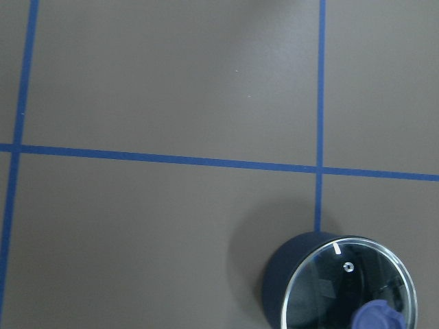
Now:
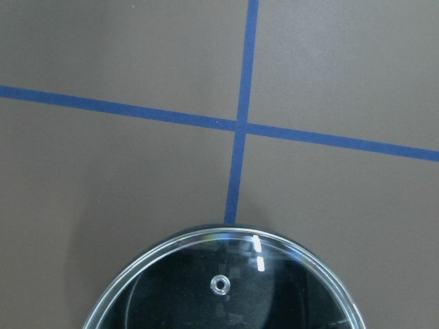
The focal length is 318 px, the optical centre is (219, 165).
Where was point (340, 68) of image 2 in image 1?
[373, 128]
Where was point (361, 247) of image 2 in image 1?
[390, 236]
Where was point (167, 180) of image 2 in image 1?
[279, 207]
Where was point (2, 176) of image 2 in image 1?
[183, 213]
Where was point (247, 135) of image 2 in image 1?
[323, 175]
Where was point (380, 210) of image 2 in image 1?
[399, 213]
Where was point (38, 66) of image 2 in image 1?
[196, 141]
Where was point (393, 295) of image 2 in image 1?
[408, 262]
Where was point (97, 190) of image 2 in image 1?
[240, 217]
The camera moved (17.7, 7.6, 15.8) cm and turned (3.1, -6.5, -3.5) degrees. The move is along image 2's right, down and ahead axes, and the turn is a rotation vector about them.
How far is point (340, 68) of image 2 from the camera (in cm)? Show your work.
Same point in image 1: (373, 128)
Lens distortion: small
With the camera's turn undone = (373, 128) rotated by (-3.1, 6.5, 3.5) degrees = (421, 155)
Shift in y = 155 - 68 = 87 px
Pixels from centre = 155 - 165 = -10 px
Depth = (focal length * move down - pixels from centre * move ahead) / shift = (318 * 7.6 - (-10) * 15.8) / 87 = (2416.8 - (-158)) / 87 = 2574.8 / 87 = 29.6 cm
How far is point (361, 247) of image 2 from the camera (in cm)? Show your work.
Same point in image 1: (390, 236)
Lens distortion: small
With the camera's turn undone = (390, 236) rotated by (-3.1, 6.5, 3.5) degrees = (437, 273)
Shift in x = 437 - 361 = 76 px
Pixels from centre = 437 - 219 = 218 px
Depth = (focal length * move right - pixels from centre * move ahead) / shift = (318 * 17.7 - 218 * 15.8) / 76 = (5628.6 - 3444.4) / 76 = 2184.2 / 76 = 28.7 cm
